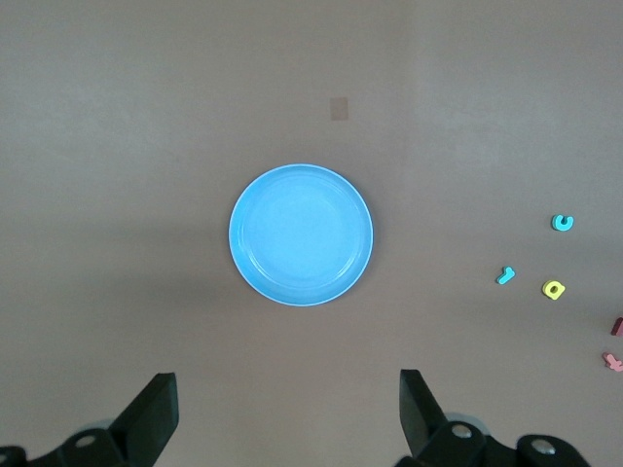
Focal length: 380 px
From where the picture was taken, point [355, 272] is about 53cm away.
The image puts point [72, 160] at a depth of 53cm.
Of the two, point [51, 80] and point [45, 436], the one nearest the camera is point [51, 80].
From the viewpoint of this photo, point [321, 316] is 56cm away.
